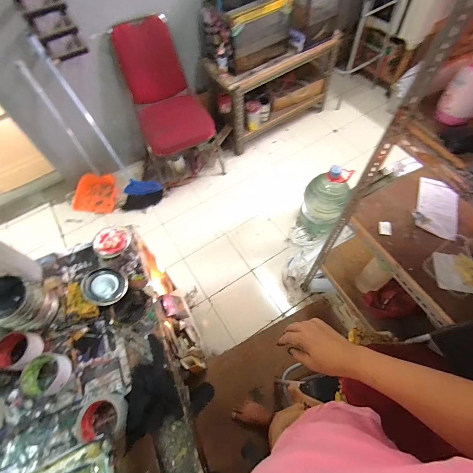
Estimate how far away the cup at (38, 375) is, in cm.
61.3
